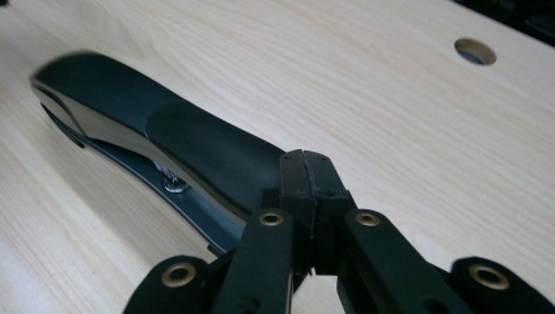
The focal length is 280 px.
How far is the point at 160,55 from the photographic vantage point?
281mm

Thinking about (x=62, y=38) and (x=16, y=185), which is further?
(x=62, y=38)

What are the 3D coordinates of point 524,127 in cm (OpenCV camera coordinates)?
(24.2, -3.0, 27.6)

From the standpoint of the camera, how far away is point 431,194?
0.750 feet

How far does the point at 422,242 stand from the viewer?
20.7 cm

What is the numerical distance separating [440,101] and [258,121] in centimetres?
18.4

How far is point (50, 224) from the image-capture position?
19.0 cm

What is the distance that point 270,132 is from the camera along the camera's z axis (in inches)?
9.64

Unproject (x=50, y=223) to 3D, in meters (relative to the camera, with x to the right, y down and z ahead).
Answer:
(-0.153, 0.044, 0.191)

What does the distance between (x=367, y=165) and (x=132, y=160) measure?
18.2 centimetres

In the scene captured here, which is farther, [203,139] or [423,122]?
[423,122]

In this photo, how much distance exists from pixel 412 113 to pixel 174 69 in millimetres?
232

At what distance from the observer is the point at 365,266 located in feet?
0.201

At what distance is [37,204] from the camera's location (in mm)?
196

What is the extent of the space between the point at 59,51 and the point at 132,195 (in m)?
0.180

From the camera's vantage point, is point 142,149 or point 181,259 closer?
point 181,259

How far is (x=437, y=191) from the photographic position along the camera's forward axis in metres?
0.230

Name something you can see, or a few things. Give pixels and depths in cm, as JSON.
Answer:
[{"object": "matte black grip zone", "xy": [210, 153], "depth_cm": 12.2}]
